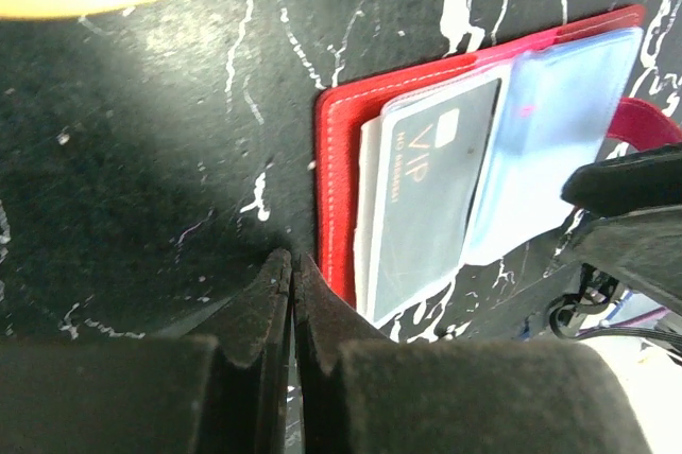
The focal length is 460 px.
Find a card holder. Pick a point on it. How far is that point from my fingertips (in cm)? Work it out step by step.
Where the fingertips would meet: pixel (290, 258), depth ≈ 14.9 cm
Card holder: pixel (569, 77), depth ≈ 16.7 cm
Forward = object depth - fingertip depth = 16.7 - 14.9 = 1.8 cm
Right of the fingertips ≈ 10.2 cm
Down from the fingertips ≈ -6.4 cm
Total distance = sqrt(forward^2 + right^2 + down^2) = sqrt(1.8^2 + 10.2^2 + (-6.4)^2) = 12.2 cm
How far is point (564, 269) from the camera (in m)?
0.309
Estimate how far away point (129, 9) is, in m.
0.090
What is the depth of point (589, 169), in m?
0.151
